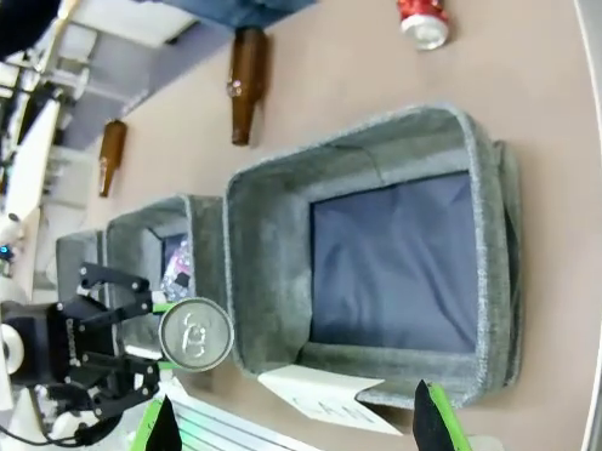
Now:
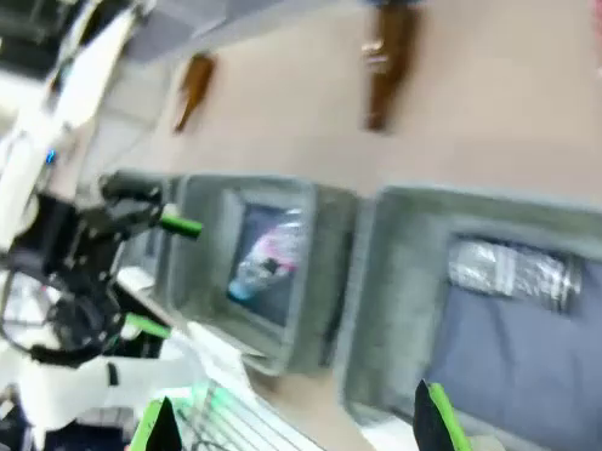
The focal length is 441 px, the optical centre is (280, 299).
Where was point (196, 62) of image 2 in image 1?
[108, 129]
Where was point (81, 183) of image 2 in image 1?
[37, 273]
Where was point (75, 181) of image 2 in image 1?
[32, 272]
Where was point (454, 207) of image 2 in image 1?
[297, 178]
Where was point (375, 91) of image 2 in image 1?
[235, 112]
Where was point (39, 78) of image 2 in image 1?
out of view
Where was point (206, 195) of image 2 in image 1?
[127, 240]
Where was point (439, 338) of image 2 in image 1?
[318, 292]
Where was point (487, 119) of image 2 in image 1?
[321, 104]
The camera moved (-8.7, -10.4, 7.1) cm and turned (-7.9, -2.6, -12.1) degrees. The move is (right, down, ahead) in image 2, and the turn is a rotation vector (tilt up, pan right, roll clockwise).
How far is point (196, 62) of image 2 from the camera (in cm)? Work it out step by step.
Match in image 1: (108, 129)
Lens distortion: too large to triangulate
Depth by eye ≈ 85.7 cm
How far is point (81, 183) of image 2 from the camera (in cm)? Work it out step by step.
Match in image 1: (37, 273)
Lens distortion: too large to triangulate
Depth by eye ≈ 184.3 cm
